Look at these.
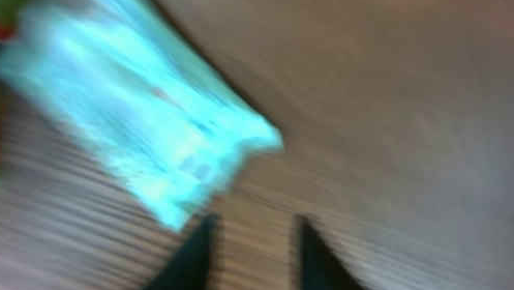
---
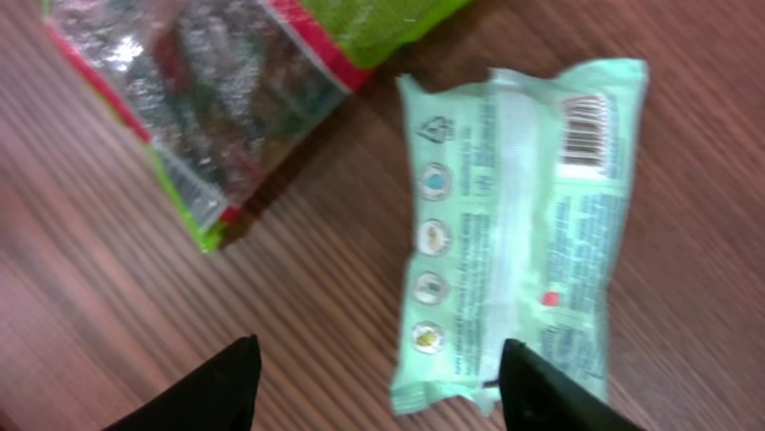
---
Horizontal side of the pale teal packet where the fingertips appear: left
